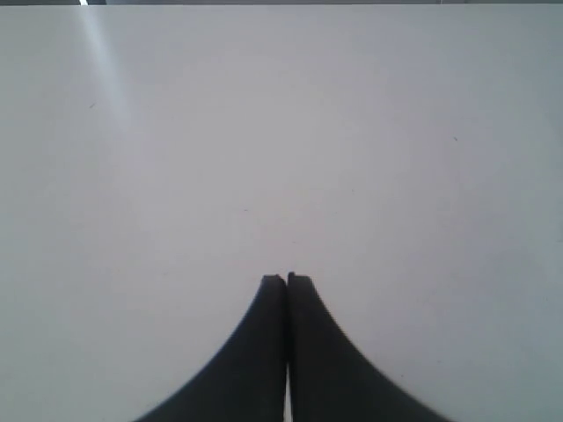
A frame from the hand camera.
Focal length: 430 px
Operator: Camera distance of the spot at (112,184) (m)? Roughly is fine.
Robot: 0.36 m.
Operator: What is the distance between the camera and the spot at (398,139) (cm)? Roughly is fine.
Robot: 40 cm.
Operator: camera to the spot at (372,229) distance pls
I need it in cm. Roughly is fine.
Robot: 31 cm.
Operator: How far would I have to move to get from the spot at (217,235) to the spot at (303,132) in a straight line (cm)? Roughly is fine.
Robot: 15 cm.
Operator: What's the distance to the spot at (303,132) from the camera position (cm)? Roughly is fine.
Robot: 41 cm.
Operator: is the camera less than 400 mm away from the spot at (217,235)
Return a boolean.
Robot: True
